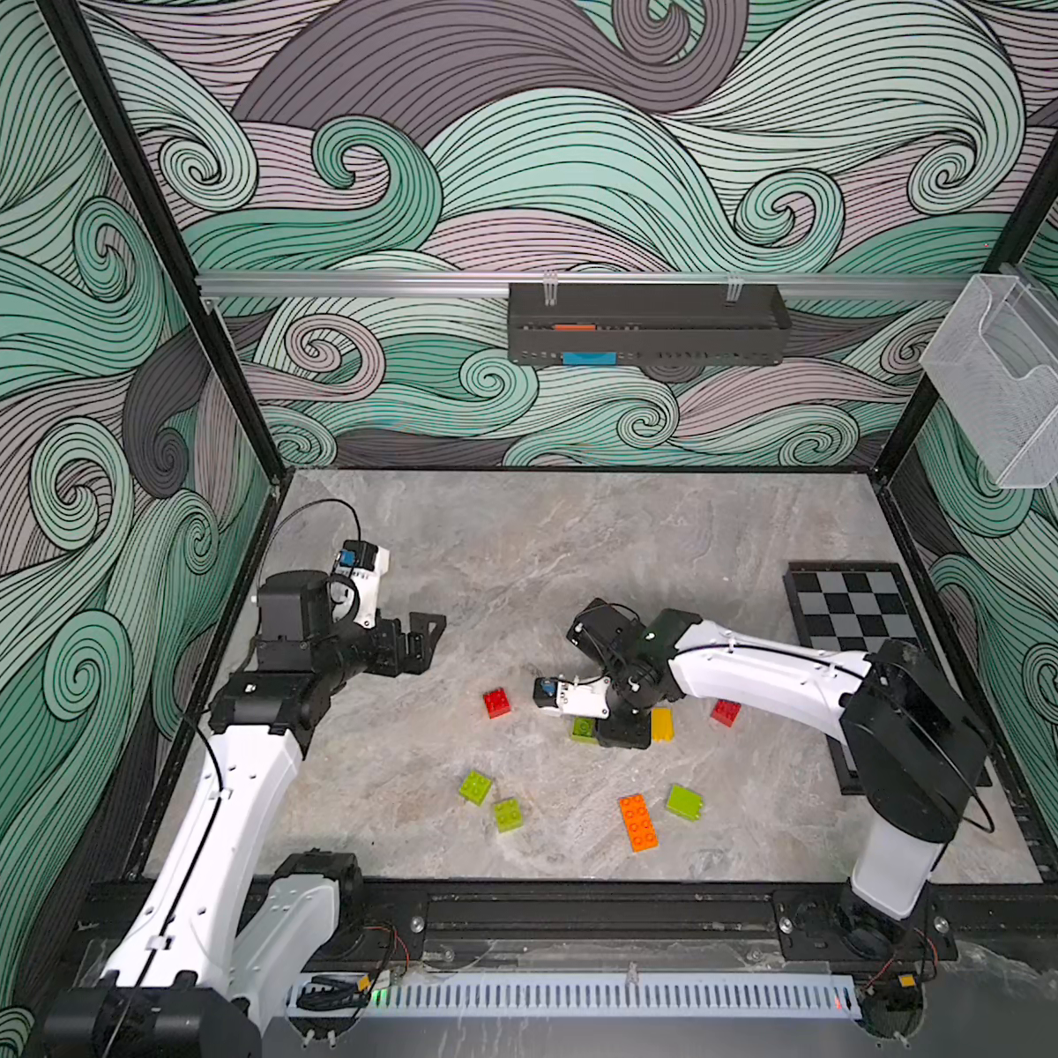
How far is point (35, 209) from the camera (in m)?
0.699
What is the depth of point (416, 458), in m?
1.254
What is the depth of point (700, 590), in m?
1.065
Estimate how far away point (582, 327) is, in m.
0.968
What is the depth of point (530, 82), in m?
0.789
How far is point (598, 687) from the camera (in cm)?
77.9
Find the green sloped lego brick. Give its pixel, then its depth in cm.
(681, 800), 83.5 cm
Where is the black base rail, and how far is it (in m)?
(572, 926), 0.760 m
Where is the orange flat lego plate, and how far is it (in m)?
(641, 830), 0.812 m
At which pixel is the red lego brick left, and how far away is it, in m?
(496, 703), 0.911 m
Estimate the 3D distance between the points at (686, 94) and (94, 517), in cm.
89.9
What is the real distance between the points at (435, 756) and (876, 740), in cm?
60.3
